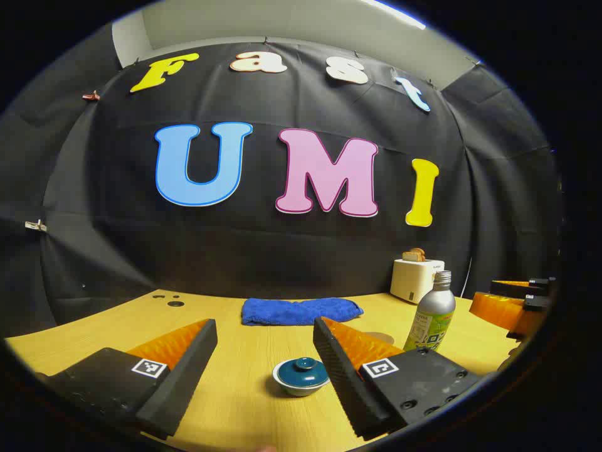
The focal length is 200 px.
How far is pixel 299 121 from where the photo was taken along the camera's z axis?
24.99 inches

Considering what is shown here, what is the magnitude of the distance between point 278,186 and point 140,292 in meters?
0.65

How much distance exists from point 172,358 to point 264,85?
0.90 meters

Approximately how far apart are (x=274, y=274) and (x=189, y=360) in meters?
0.57

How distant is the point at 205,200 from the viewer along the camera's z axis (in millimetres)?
550

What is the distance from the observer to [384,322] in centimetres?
45.9

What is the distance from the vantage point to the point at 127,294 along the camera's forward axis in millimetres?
472

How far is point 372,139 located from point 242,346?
34.24 inches

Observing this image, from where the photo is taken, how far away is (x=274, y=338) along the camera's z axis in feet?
1.22

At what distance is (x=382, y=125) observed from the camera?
729 mm

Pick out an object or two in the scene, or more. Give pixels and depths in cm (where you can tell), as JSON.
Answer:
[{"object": "wood-grain table", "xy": [241, 402]}, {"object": "domed teal lid", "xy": [303, 369], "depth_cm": 18.2}]

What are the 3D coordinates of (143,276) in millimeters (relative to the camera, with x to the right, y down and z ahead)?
(-532, 199, 511)

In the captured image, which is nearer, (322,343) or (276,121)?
(322,343)

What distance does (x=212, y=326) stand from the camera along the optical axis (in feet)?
0.38

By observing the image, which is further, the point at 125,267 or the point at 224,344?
the point at 125,267

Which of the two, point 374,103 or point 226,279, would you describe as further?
point 374,103

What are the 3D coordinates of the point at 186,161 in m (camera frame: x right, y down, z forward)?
(-0.351, -0.240, 0.528)

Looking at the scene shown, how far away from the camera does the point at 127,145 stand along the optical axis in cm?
46.1
